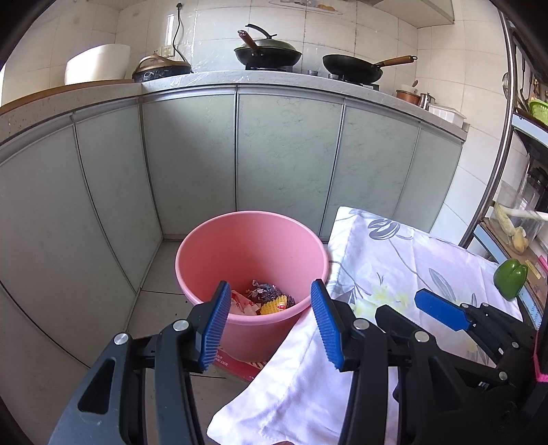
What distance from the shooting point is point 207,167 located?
2.522 feet

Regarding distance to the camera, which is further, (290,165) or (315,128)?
(290,165)

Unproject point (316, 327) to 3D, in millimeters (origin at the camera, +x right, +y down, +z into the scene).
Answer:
(48, 105, 213)

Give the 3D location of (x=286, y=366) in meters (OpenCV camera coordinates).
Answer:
(0.014, 0.134, 0.181)

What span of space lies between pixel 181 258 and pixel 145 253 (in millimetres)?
623

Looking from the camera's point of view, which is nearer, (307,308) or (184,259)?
(307,308)

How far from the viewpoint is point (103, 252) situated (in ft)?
1.556

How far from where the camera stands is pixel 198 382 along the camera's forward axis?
0.509m

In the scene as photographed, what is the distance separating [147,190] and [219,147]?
353mm

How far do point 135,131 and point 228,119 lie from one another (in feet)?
1.169

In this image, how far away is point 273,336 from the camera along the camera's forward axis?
0.264 meters

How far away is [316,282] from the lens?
0.381ft

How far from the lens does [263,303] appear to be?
1.402 ft

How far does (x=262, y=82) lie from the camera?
58.0 centimetres

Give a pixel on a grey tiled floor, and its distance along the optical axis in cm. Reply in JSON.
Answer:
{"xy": [150, 308], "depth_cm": 67.9}

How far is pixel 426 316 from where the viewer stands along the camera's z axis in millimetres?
231

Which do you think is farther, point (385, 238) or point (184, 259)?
point (385, 238)

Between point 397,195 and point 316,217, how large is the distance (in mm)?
435
